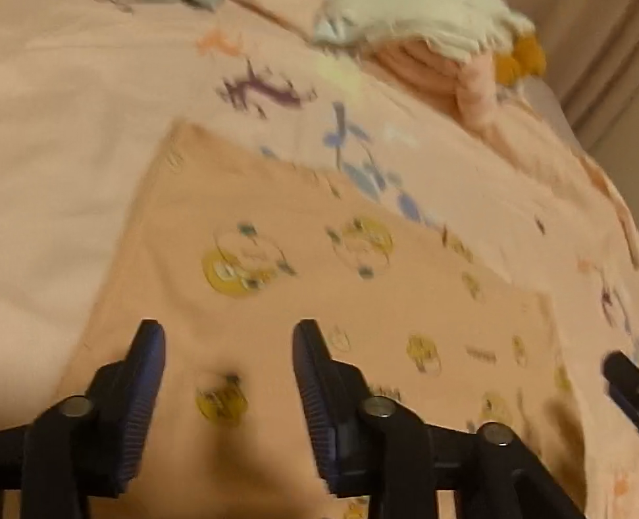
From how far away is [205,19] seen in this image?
0.384 metres

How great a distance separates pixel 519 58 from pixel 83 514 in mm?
1014

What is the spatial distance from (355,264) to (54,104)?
21.5 cm

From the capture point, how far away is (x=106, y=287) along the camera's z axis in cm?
16.1

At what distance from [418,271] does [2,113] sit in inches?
11.19

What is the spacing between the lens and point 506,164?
0.582 metres

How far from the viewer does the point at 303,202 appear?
0.245 m

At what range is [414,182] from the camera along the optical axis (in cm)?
38.4

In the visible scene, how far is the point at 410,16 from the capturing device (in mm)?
467

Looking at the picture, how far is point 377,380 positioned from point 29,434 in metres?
0.166

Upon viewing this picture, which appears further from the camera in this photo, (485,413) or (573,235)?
(573,235)

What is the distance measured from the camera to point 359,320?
219mm

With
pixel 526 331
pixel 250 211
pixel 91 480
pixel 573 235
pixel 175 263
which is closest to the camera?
pixel 91 480

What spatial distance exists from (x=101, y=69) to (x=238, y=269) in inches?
7.69

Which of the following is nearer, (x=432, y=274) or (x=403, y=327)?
(x=403, y=327)

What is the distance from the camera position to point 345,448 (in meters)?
0.077

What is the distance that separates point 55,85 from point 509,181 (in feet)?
1.852

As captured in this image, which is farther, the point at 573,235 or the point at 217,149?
the point at 573,235

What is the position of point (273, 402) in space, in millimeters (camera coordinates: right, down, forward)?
(-18, 63, 170)

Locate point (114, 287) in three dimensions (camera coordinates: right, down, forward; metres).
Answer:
(-0.090, 0.014, 0.163)

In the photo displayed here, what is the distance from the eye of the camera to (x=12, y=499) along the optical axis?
90mm

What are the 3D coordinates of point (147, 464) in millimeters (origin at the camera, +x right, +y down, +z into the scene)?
(-59, 78, 127)

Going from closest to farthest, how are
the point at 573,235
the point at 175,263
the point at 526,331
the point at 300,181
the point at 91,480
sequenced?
the point at 91,480, the point at 175,263, the point at 300,181, the point at 526,331, the point at 573,235
